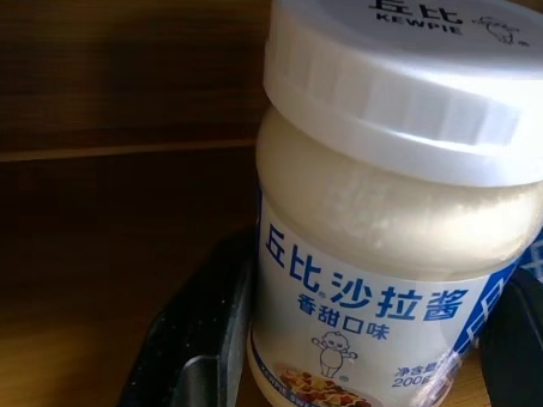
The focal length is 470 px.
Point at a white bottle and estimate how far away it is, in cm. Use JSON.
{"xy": [433, 103], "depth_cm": 5.6}
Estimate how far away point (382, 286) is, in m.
0.072
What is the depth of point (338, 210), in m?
0.067
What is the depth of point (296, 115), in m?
0.065
